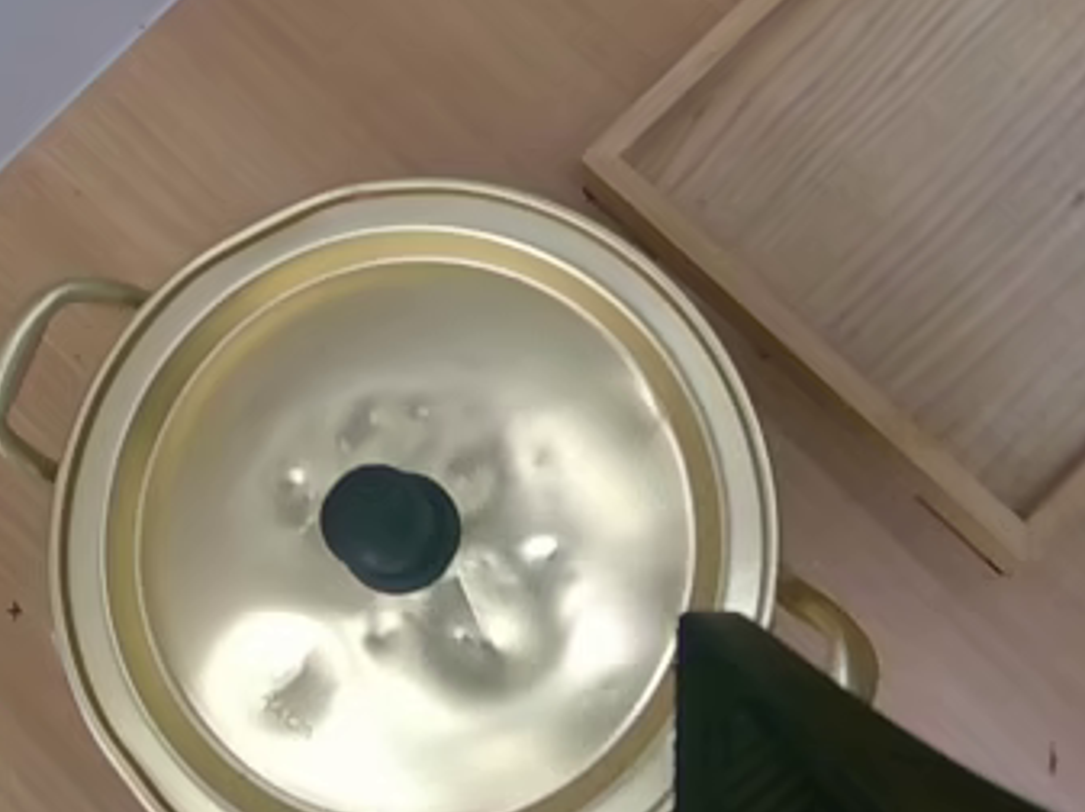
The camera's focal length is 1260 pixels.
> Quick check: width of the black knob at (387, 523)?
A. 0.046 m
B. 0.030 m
B
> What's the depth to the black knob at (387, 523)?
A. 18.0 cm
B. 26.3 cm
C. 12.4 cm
B
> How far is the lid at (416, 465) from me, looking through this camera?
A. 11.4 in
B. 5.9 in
A
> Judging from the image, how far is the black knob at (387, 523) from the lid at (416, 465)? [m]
0.028 m.
